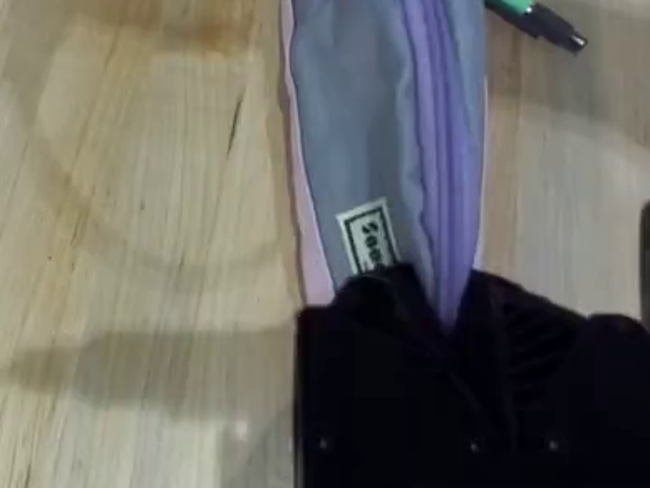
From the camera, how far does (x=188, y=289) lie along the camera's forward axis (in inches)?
10.36

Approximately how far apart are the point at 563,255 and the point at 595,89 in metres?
0.09

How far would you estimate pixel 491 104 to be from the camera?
305 millimetres

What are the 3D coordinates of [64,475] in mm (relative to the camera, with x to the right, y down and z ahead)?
(-104, 92, 238)

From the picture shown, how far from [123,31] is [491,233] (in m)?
0.20

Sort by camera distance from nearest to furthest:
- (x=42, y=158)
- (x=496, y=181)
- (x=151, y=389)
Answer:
(x=151, y=389), (x=42, y=158), (x=496, y=181)

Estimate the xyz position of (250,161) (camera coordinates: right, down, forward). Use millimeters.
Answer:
(-35, -38, 282)

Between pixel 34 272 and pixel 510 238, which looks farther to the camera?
pixel 510 238

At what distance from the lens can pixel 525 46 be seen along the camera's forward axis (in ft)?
1.04

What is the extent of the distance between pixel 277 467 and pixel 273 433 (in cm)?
1.3

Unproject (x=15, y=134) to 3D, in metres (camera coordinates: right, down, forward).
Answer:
(-0.143, -0.050, 0.272)

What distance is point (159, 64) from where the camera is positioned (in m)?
0.29

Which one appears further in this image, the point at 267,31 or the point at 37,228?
the point at 267,31

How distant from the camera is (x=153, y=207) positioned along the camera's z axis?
0.27m

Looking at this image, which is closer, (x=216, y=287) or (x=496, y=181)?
(x=216, y=287)

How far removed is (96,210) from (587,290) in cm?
22.4

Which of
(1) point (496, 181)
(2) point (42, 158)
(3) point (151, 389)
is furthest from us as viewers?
(1) point (496, 181)

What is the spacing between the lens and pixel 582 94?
312 mm

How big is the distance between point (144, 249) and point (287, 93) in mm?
101

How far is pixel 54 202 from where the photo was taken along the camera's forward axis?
26.6 centimetres

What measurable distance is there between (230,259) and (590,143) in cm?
18.3

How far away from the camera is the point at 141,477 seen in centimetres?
24.2

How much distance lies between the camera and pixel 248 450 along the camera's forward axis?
0.818 ft
